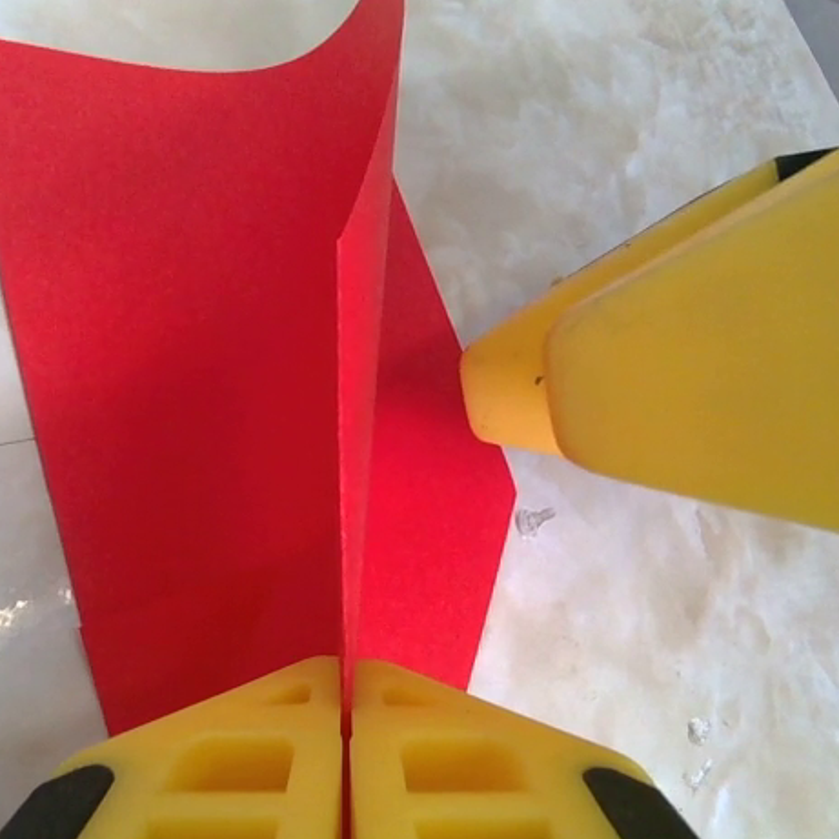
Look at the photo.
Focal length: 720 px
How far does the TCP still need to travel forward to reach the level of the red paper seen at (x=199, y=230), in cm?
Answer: 6.7 centimeters or so.
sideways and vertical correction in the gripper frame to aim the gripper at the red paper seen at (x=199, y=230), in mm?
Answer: It's 28 millimeters to the left and 47 millimeters up.
